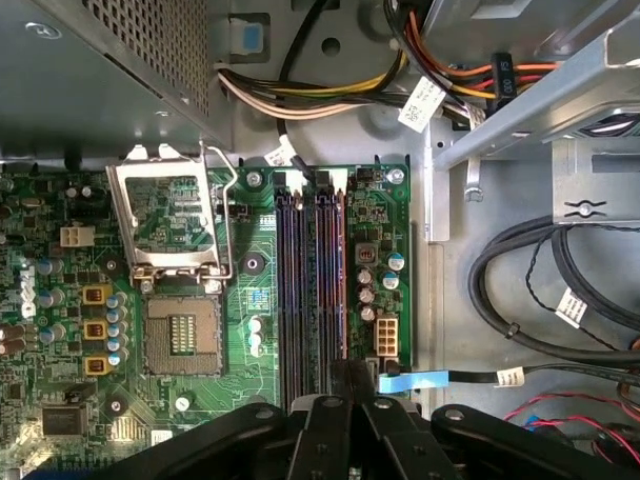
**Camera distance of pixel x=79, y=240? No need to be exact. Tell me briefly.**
8 in, roughly.

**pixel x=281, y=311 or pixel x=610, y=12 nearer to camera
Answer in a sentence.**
Pixel x=610, y=12 sits closer.

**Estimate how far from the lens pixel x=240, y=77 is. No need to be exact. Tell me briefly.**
Looks like 8 in.

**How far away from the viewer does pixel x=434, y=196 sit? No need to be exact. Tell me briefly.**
Depth: 8 in.

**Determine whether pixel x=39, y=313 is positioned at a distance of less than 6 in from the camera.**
No.

